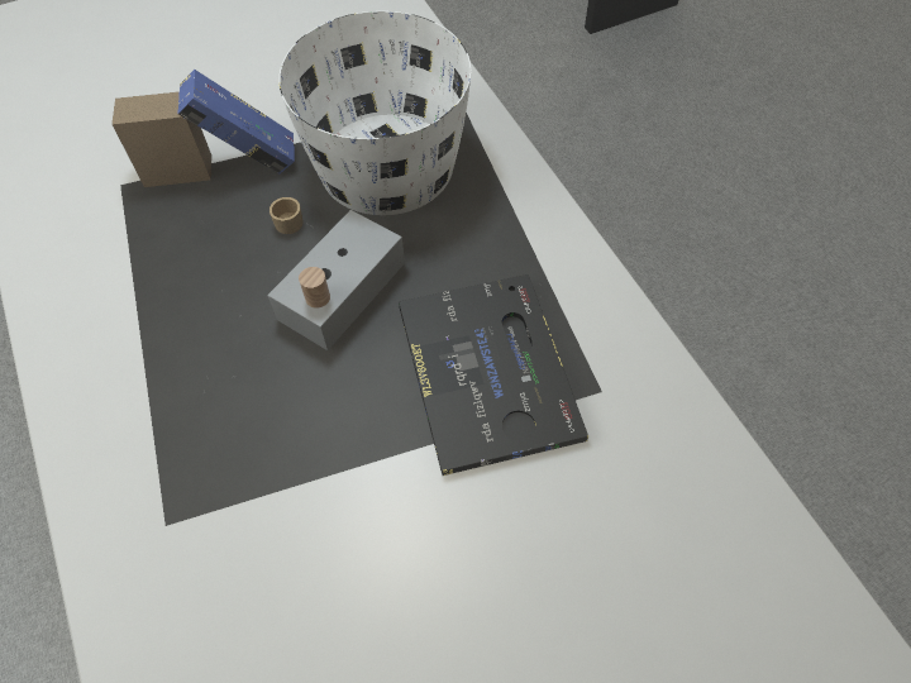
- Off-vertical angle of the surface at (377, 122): 88 degrees
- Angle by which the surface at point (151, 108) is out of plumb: 90 degrees
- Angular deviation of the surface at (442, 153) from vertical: 9 degrees
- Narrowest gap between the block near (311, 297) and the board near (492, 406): 3.0 cm
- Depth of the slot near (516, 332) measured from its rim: 0.8 cm
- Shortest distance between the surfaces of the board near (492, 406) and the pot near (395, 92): 12.6 cm
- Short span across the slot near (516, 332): 2.4 cm
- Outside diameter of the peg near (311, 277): 2.6 cm
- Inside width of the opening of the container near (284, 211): 3.0 cm
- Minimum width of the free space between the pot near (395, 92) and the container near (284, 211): 3.9 cm
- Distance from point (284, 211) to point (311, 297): 18.4 cm
